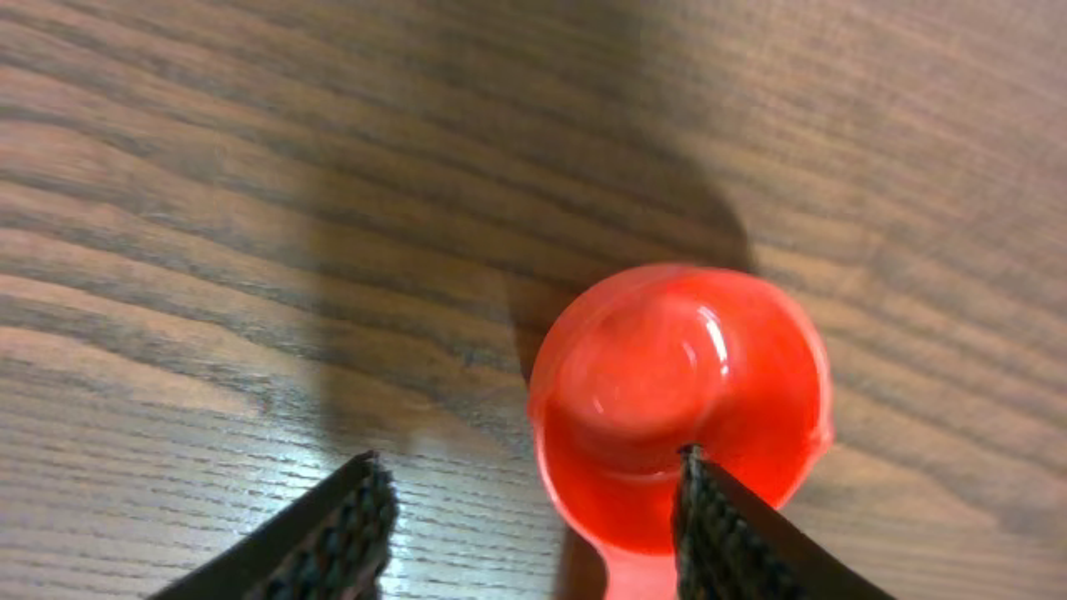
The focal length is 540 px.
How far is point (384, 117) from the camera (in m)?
0.129
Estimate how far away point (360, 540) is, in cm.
8.6
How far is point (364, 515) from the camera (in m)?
0.088
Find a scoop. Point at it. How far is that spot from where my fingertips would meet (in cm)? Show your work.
Where the fingertips would meet: pixel (530, 493), depth ≈ 9.5 cm
Scoop: pixel (679, 364), depth ≈ 13.6 cm
Forward = object depth - fingertip depth = 13.6 - 9.5 = 4.1 cm
Right of the fingertips ≈ 3.7 cm
Down from the fingertips ≈ -1.8 cm
Distance = √(forward² + right² + down²) = √(4.1² + 3.7² + (-1.8)²) = 5.8 cm
